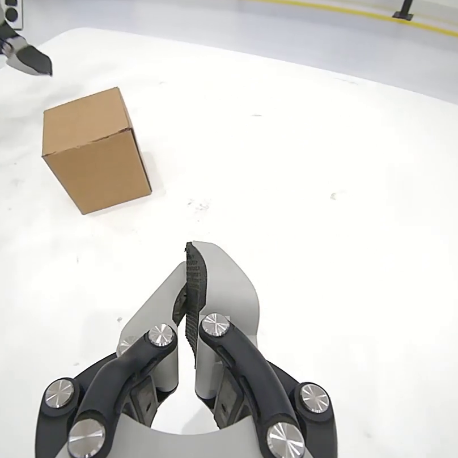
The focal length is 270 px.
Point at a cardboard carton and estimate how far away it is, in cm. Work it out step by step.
Location: (90, 151)
Endpoints: (74, 100), (107, 206)
Size in pixels = sqrt((107 - 74)^2 + (206 - 100)^2) = 111 px
Real size ≈ 11.0 cm
Depth = focal length * real size / size in pixels = 270 * 11.0 / 111 = 26.8 cm
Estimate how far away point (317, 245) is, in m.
0.245
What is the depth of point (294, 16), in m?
1.912
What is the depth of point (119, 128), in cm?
24.0
